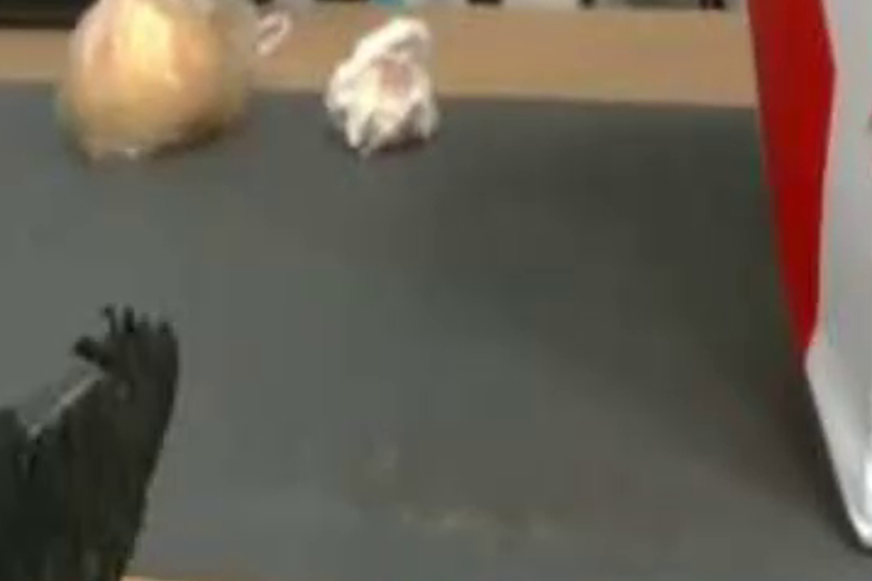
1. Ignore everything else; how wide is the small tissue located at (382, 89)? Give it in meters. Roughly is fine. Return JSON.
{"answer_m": 0.05}
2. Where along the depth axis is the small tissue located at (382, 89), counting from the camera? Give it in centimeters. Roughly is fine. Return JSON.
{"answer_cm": 57}
